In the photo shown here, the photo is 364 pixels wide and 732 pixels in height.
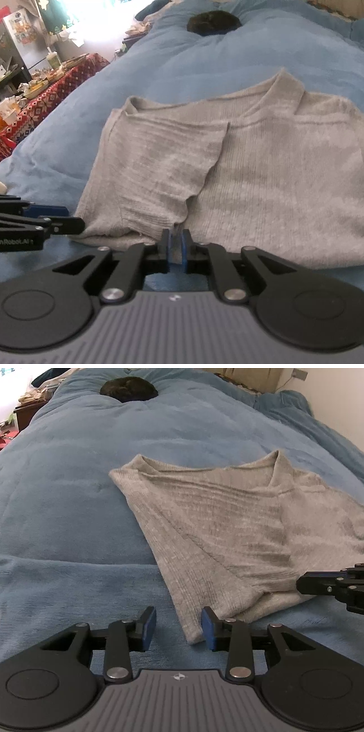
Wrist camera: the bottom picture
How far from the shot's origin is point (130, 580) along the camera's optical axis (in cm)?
17.3

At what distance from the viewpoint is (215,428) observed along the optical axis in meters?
0.418

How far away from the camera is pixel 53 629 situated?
0.411 feet

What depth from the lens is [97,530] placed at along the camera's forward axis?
0.199 meters

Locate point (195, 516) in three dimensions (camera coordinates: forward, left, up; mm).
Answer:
(230, -15, 37)

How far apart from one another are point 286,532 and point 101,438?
35.6 centimetres

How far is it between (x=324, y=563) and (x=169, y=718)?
9.82 inches

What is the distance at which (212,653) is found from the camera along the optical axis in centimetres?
14.7

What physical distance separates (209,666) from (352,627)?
17.5 centimetres

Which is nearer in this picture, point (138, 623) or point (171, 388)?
point (138, 623)

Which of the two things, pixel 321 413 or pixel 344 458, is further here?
pixel 321 413

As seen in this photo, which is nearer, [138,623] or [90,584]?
[138,623]

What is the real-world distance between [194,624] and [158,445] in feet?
1.030

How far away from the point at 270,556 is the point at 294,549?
0.041 m

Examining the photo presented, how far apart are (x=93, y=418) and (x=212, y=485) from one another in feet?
1.288

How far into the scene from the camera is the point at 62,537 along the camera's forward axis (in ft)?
0.596

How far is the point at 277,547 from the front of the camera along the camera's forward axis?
21.8cm

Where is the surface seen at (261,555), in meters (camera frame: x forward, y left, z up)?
(0.210, -0.084, -0.005)

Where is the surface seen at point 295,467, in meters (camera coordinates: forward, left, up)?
(0.346, -0.221, 0.167)

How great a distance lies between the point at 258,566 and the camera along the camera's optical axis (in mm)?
200

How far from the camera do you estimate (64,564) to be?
16.3cm

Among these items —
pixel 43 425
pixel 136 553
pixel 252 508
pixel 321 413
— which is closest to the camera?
pixel 136 553

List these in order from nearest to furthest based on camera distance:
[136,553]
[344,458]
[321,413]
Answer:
[136,553]
[344,458]
[321,413]
